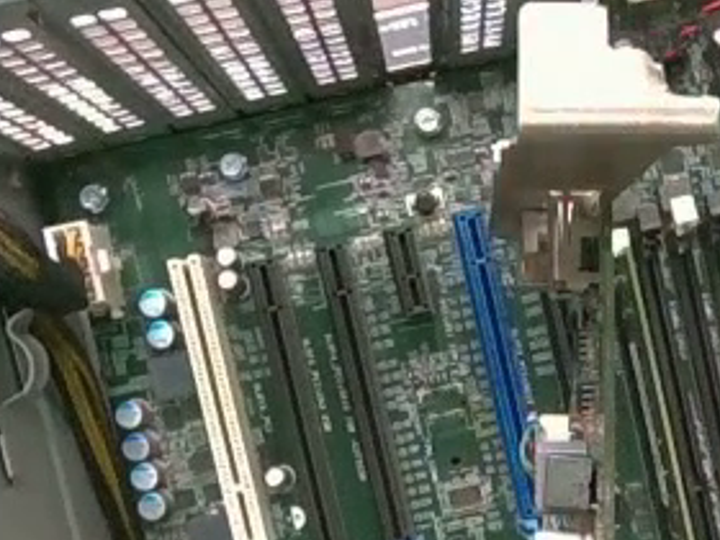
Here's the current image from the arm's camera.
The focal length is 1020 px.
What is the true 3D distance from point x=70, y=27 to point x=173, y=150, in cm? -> Around 9.1 cm
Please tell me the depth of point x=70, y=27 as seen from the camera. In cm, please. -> Around 22.4 cm
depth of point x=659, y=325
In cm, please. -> Around 28.9 cm
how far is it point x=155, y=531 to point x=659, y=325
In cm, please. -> Around 16.1 cm
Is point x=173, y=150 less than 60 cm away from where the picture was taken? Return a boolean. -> True
